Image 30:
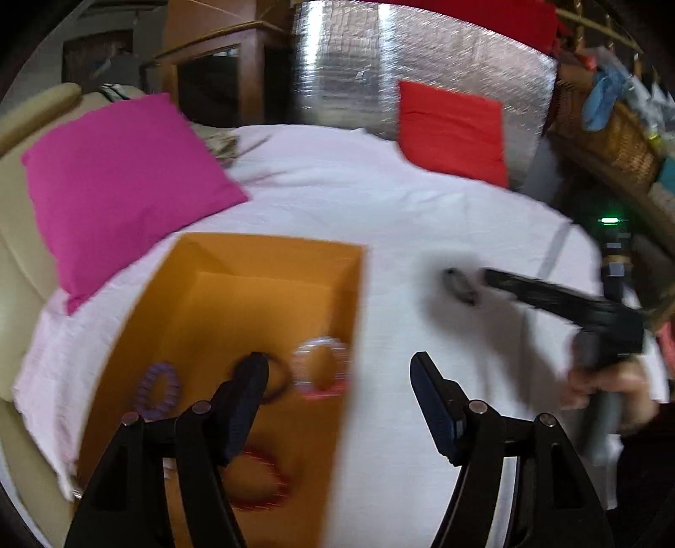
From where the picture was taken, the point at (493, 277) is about 22 cm away.
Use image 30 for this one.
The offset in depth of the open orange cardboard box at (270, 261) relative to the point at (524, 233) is -16 cm.
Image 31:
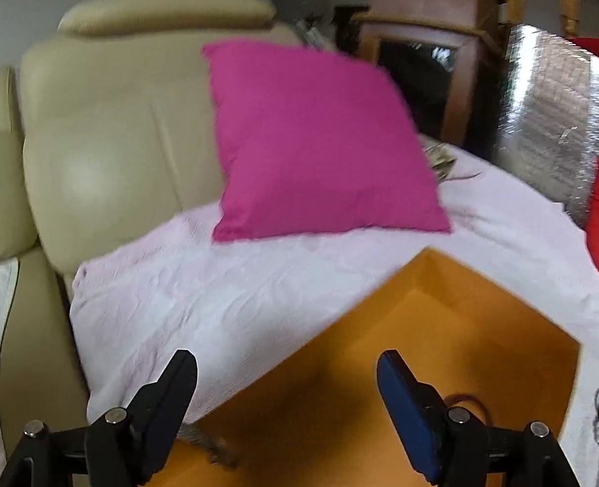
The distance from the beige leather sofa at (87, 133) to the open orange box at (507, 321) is 62 cm.
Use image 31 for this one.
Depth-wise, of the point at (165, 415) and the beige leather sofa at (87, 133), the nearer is the point at (165, 415).
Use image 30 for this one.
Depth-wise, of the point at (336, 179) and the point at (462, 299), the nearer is the point at (462, 299).
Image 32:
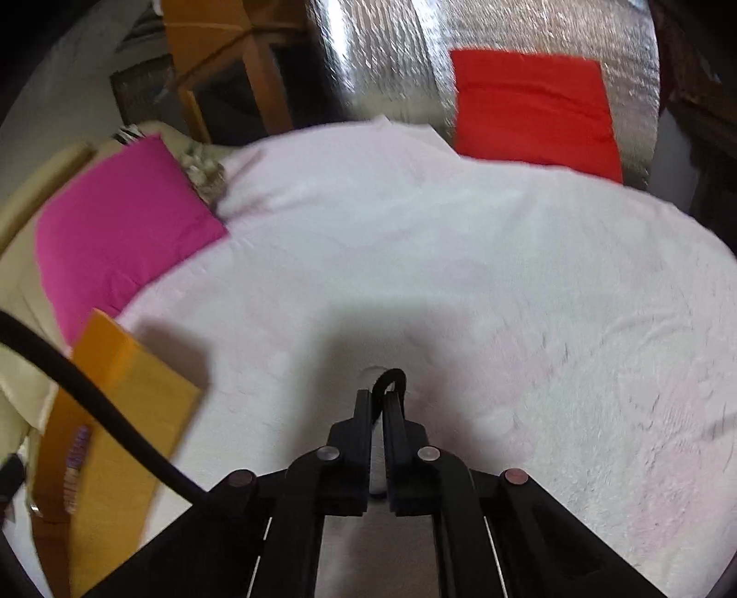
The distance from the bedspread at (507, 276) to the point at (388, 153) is 31 cm.
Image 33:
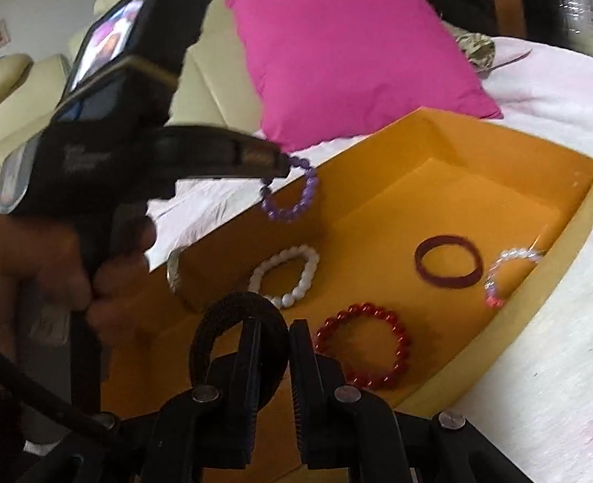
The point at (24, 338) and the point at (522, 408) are 24 cm apart.
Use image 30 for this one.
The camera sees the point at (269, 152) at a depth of 51 cm.
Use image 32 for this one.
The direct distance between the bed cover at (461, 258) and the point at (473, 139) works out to 44 cm.
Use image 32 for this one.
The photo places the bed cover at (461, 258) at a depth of 23 cm.
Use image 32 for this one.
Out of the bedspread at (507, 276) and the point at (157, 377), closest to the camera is the point at (157, 377).
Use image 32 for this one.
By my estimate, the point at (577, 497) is 9 cm from the camera.
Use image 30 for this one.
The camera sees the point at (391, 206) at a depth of 44 cm.
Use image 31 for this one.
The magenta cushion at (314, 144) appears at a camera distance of 41 cm.
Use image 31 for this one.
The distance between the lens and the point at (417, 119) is 89 cm.
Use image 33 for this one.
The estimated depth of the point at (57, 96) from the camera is 65 cm.
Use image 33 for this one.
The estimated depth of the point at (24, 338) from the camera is 9 cm.
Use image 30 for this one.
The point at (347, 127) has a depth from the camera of 88 cm.
